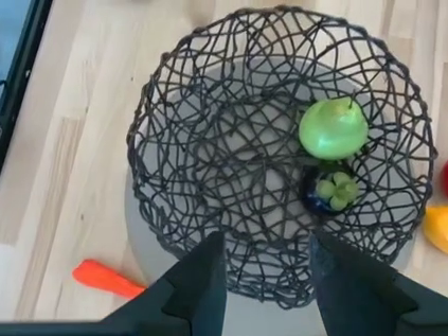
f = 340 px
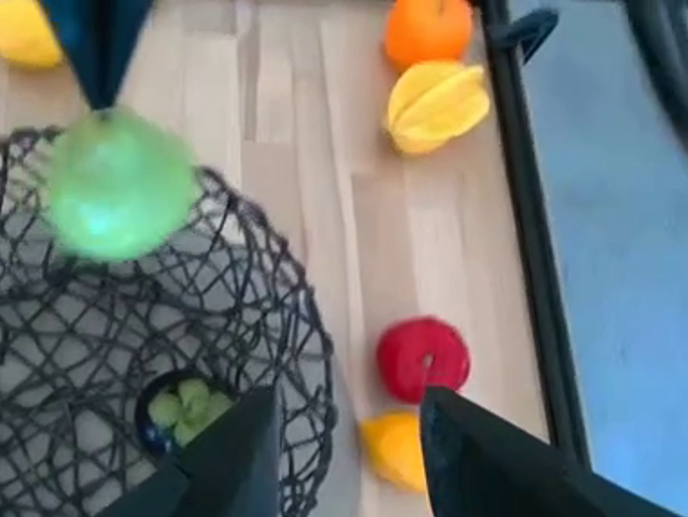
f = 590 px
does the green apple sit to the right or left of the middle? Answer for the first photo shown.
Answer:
Right
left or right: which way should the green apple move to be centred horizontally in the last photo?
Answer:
Right
